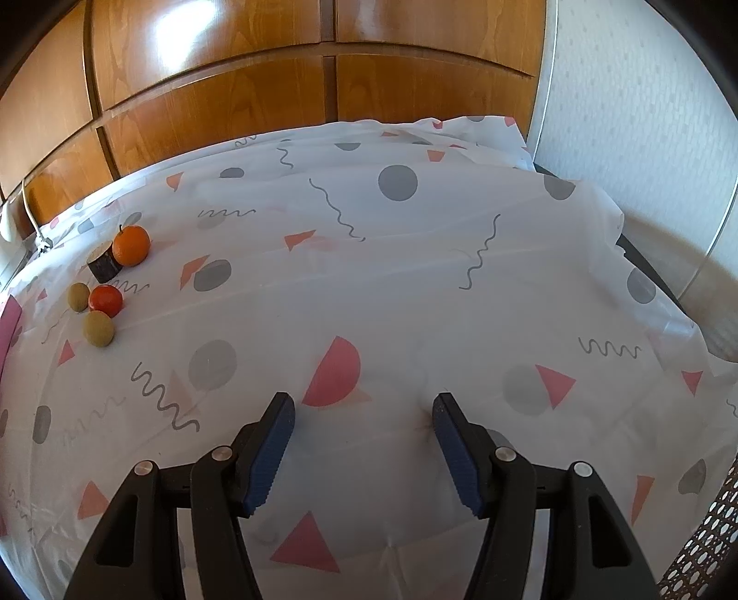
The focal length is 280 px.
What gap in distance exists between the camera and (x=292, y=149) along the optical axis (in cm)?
26.5

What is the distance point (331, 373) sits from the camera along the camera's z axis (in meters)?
0.133

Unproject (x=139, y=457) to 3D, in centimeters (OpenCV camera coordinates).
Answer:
(-11.2, 6.8, 9.8)

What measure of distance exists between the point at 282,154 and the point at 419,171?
0.534ft

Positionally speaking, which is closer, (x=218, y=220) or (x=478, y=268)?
(x=478, y=268)

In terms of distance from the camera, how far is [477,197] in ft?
0.637

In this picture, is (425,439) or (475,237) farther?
(475,237)

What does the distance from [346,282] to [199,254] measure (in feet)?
0.420

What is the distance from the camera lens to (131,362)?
13.4 centimetres

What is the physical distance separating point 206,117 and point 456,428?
18.95 inches

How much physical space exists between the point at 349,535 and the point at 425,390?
0.239ft

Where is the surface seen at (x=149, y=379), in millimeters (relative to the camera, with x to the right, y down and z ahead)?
(-123, 33, 128)

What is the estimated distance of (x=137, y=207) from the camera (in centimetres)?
24.7

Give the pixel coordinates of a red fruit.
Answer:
(106,300)

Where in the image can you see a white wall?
(646,116)

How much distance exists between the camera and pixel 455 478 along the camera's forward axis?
79 mm

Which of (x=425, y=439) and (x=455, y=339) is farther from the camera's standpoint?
(x=455, y=339)

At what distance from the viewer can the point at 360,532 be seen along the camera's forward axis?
8.7 cm

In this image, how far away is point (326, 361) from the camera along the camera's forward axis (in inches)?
5.41
